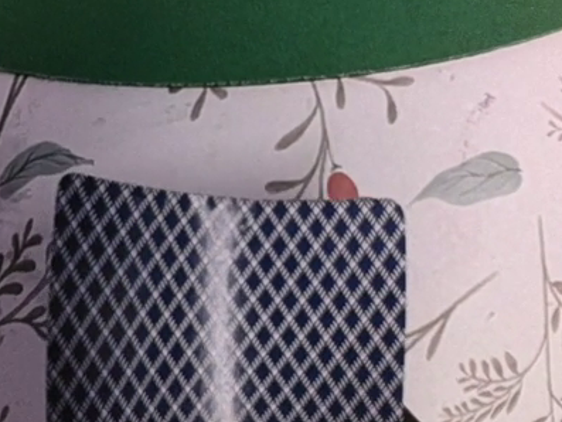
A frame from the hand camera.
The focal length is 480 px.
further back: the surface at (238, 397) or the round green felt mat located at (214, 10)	the round green felt mat located at (214, 10)
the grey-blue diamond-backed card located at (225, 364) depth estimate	0.068 metres
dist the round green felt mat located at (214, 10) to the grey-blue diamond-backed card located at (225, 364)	0.081 metres
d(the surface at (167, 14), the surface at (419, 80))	0.063 metres
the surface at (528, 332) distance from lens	0.113 metres
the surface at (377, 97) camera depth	0.111 metres
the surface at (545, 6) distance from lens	0.112 metres
